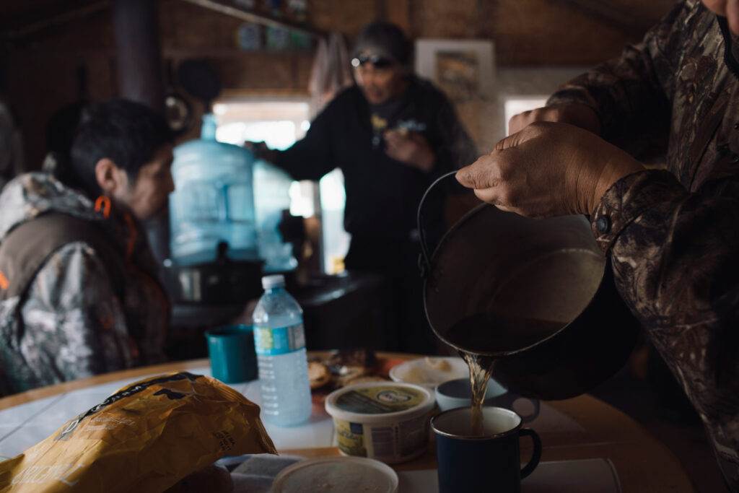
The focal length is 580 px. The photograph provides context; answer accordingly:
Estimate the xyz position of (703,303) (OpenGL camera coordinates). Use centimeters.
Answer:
(34, -6, -58)

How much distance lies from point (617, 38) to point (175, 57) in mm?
4380

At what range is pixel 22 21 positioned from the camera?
179 inches

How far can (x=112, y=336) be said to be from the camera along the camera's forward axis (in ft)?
5.14

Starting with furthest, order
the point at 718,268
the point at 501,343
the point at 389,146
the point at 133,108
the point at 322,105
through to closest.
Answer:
1. the point at 322,105
2. the point at 389,146
3. the point at 133,108
4. the point at 501,343
5. the point at 718,268

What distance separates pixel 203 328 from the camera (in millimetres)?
2088

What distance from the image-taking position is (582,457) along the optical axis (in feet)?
2.99

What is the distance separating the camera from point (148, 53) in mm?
3240

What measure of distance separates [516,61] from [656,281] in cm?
561

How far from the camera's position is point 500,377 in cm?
87

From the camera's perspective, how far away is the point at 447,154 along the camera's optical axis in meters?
2.70

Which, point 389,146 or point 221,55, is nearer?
point 389,146

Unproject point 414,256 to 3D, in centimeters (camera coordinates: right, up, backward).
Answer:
(22, -5, -280)

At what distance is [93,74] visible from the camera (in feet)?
16.1

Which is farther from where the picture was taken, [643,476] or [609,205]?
[643,476]

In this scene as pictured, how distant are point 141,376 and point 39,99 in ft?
14.2

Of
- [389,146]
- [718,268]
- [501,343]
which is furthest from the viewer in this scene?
[389,146]

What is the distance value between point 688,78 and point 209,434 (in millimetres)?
894

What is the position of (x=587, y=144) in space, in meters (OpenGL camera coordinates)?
(0.27, 0.13, -0.72)

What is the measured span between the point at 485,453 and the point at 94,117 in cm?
164

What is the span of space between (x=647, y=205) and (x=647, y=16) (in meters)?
6.00

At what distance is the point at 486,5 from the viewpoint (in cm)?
564
